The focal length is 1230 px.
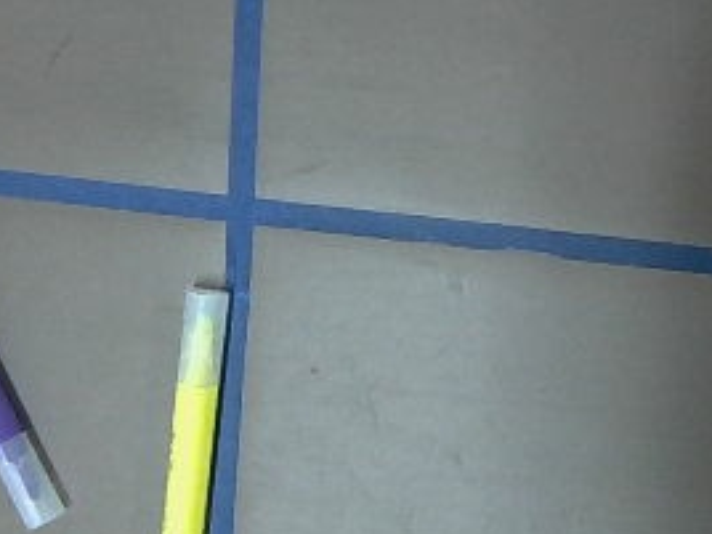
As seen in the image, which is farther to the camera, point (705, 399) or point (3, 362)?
point (3, 362)

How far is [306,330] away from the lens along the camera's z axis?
48.4 centimetres

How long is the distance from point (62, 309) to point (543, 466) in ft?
0.645

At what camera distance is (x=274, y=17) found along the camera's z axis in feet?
1.544

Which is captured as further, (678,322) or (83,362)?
(83,362)

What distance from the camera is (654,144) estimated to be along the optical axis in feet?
1.488

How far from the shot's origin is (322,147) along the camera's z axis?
47.4cm

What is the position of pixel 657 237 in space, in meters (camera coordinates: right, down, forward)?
(0.114, -0.011, 0.458)

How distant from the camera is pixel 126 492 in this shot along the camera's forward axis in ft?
1.656

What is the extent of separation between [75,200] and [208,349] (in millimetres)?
76

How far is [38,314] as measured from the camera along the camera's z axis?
1.643 ft

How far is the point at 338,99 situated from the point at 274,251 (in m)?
0.063

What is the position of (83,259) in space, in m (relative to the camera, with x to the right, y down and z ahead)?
(-0.104, -0.003, 0.495)

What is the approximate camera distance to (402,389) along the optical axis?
48.1cm

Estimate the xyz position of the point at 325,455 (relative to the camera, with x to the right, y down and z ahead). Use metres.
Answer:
(-0.012, 0.074, 0.490)

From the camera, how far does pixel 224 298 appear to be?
482 millimetres

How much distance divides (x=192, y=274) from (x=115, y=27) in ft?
0.317

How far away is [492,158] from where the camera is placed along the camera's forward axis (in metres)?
0.464

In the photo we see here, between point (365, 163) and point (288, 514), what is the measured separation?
5.61 inches

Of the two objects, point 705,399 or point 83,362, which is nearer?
point 705,399

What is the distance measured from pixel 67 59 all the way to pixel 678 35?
0.752ft
